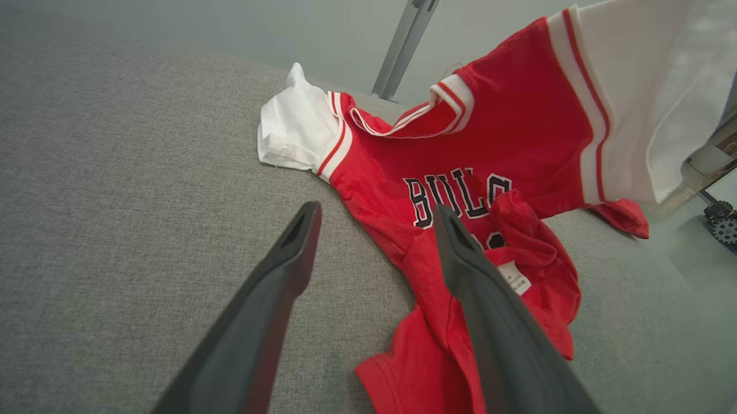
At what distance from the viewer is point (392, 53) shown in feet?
2.196

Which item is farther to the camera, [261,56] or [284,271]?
[261,56]

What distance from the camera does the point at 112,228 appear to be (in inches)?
6.13

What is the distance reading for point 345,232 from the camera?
0.214 m

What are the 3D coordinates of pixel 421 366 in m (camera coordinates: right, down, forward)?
(0.032, 0.100, 0.165)

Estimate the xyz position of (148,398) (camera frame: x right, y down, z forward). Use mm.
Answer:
(-100, 92, 121)

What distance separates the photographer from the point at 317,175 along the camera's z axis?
0.774 feet

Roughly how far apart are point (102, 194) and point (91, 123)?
0.233ft

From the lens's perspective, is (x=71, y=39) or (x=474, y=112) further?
(x=71, y=39)

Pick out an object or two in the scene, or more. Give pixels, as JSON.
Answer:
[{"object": "garment", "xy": [460, 173]}]

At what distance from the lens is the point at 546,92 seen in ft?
0.577

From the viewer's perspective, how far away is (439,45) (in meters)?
0.676

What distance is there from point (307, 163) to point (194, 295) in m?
0.127

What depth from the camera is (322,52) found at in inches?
25.30

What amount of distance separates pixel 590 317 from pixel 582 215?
185 millimetres

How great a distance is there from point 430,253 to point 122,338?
0.579ft

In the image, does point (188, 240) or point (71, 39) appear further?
point (71, 39)

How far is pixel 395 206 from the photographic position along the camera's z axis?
0.238 meters
